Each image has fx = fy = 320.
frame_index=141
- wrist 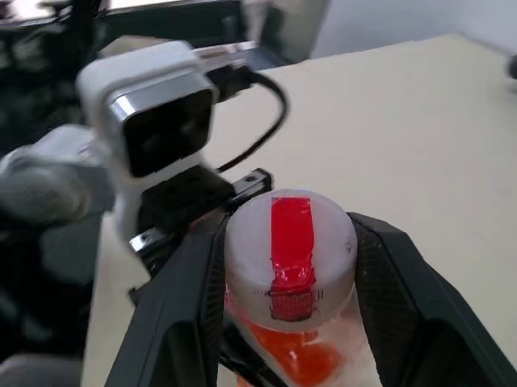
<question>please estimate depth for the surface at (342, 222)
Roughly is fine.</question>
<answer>It's roughly 88 millimeters from the lens.</answer>
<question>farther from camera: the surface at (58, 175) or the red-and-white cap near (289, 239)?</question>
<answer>The surface at (58, 175) is further away.</answer>
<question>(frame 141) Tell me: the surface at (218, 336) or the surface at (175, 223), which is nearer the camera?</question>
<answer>The surface at (218, 336), it seems.</answer>
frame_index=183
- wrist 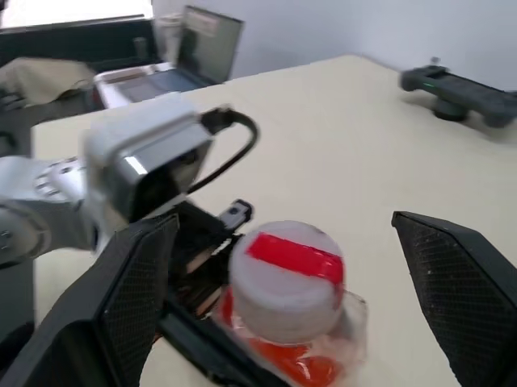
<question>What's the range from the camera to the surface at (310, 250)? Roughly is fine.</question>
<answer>That's 103 millimeters.</answer>
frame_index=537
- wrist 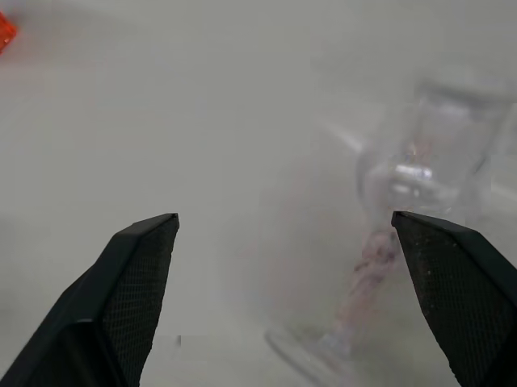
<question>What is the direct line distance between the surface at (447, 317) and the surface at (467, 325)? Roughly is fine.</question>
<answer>Looks like 7 millimeters.</answer>
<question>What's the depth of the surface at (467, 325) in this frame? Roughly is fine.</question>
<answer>Looks like 69 millimeters.</answer>
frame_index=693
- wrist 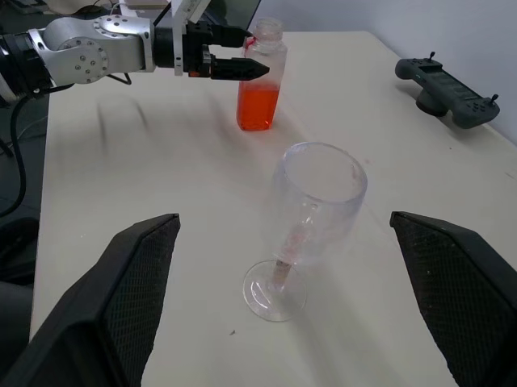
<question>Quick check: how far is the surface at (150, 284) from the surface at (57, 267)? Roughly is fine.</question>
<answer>It comes to 298 millimeters.</answer>
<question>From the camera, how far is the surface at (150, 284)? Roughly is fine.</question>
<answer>77 millimeters, roughly.</answer>
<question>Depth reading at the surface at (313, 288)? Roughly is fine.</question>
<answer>I'd estimate 336 millimeters.</answer>
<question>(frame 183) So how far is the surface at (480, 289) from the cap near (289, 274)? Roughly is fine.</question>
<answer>50 millimeters or so.</answer>
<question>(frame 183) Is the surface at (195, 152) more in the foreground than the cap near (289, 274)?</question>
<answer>No</answer>
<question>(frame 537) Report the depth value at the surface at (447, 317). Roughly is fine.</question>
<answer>That's 76 millimeters.</answer>
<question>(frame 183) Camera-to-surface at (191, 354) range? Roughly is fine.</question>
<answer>121 millimeters, roughly.</answer>
